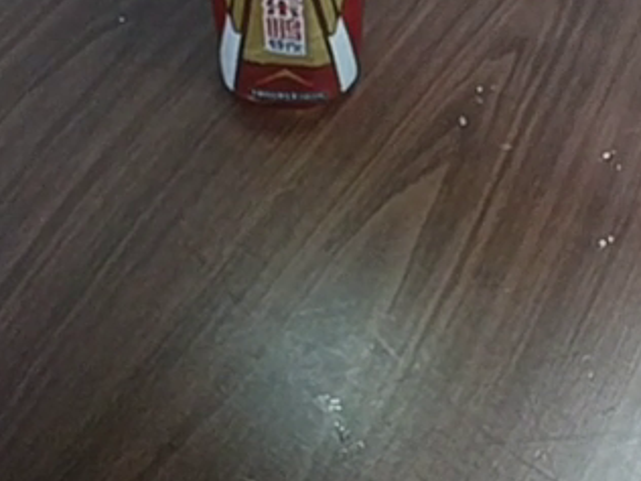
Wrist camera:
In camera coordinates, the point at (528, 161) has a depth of 31.9 cm.
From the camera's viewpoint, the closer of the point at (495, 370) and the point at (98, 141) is the point at (495, 370).
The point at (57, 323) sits 28.9 cm from the camera.
